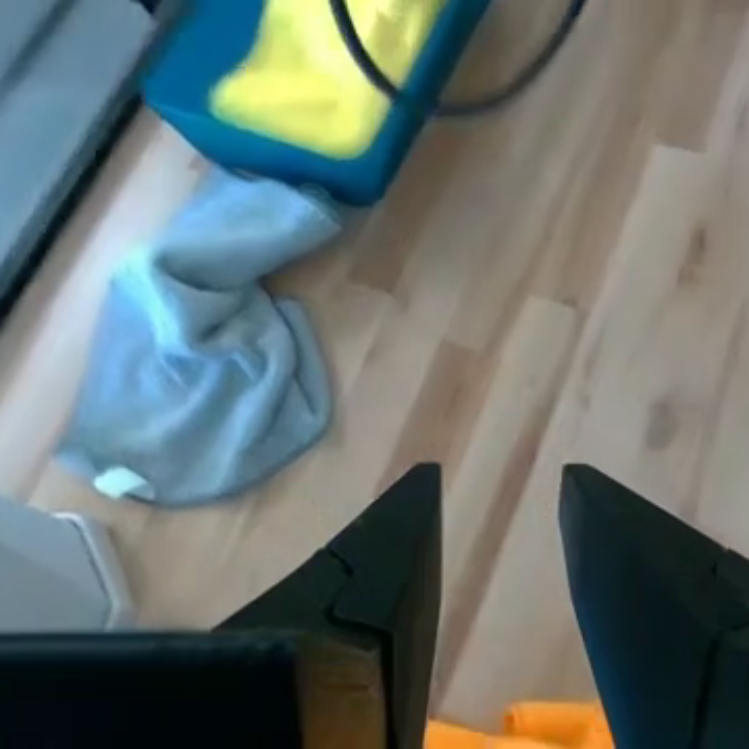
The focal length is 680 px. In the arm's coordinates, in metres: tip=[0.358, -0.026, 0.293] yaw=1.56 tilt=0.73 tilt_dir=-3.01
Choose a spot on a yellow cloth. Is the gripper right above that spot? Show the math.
Yellow cloth: at (300, 94)
Where the gripper would land: (536, 602)
Offset right in the picture ≈ -0.146 m
Offset up in the picture ≈ 0.332 m
Picture right, in the arm's axes = (cos(yaw), sin(yaw)) = (cos(1.56), sin(1.56)) = (0.011, 1.000)
Picture up, in the arm's axes = (-sin(yaw), cos(yaw)) = (-1.000, 0.011)
Move = offset right · picture right + offset up · picture up = -0.146 · (0.011, 1.000) + 0.332 · (-1.000, 0.011) = (-0.334, -0.142) m
New position = tip + move = (0.358, -0.026) + (-0.334, -0.142) = (0.024, -0.168) m
Distance to move = √((-0.334)² + (-0.142)²) = 0.363 m
Lined up (within 0.02 m)? 0.363 ≥ 0.02, so no
